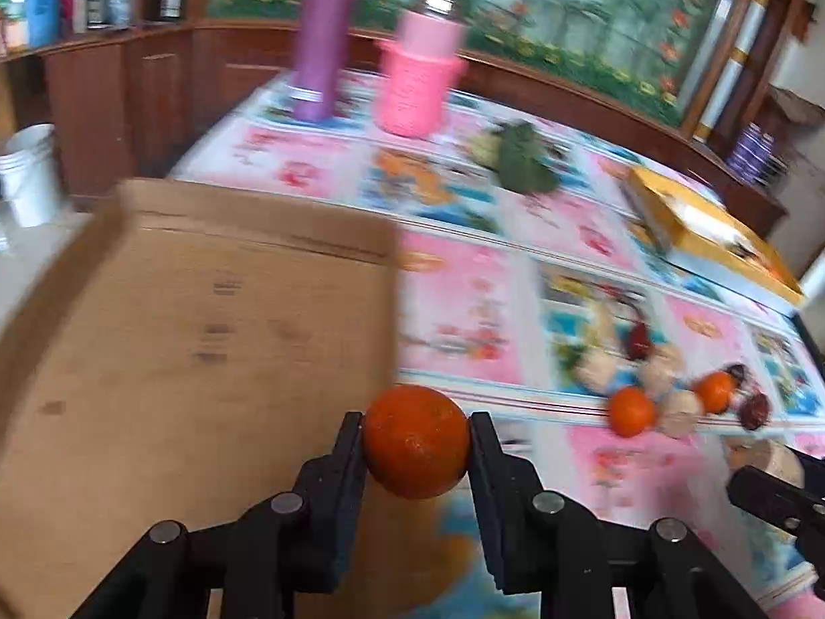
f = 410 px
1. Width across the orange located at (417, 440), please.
1.1 inches
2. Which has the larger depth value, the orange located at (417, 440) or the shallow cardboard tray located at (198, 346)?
the shallow cardboard tray
